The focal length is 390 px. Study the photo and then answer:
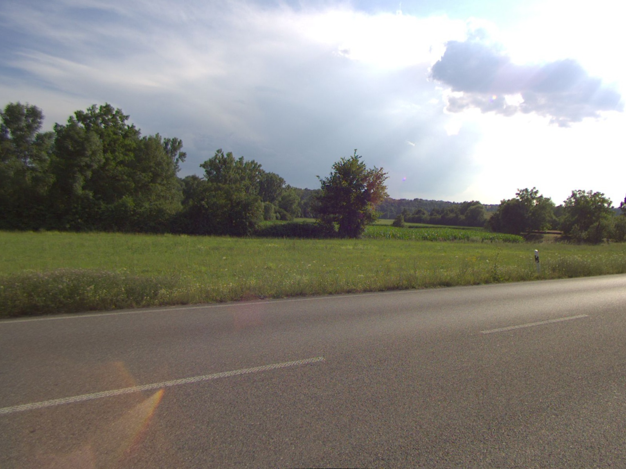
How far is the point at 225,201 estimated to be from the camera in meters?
40.0

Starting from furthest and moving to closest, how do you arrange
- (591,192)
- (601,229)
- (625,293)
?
(591,192), (601,229), (625,293)

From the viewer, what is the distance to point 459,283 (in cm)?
1117

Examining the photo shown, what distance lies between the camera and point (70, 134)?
119ft

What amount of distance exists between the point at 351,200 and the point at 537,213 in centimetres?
4888

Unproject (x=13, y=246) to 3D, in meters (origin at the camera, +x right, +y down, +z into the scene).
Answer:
(-3.28, 0.13, 4.43)

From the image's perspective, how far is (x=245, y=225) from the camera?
38993 mm

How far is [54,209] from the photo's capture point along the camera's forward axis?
35930 millimetres

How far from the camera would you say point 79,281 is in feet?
23.9

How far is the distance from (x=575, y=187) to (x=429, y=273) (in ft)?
248

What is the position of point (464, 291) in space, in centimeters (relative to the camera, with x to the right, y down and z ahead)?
(396, 144, 983)

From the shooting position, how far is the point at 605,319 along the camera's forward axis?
6.70 m

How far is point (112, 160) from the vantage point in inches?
1830

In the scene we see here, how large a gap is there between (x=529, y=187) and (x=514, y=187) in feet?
8.73

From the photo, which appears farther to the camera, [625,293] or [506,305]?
[625,293]

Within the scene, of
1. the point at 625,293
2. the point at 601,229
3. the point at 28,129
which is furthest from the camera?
the point at 601,229

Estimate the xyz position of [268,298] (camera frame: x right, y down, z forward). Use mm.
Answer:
(-928, 1316, 8301)

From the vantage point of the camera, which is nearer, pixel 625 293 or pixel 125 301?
pixel 125 301

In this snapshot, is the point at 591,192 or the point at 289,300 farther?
the point at 591,192

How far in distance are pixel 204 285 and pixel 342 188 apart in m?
33.8

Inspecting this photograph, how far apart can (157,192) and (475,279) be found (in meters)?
40.1

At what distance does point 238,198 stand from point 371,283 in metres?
30.9

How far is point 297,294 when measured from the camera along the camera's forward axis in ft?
28.8
